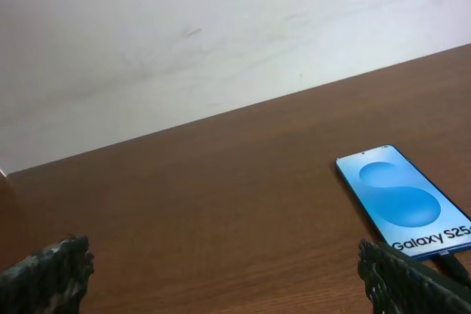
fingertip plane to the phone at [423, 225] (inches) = 5
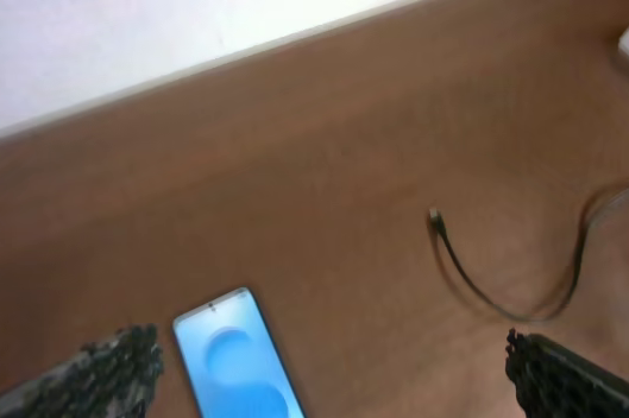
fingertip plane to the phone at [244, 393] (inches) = 6
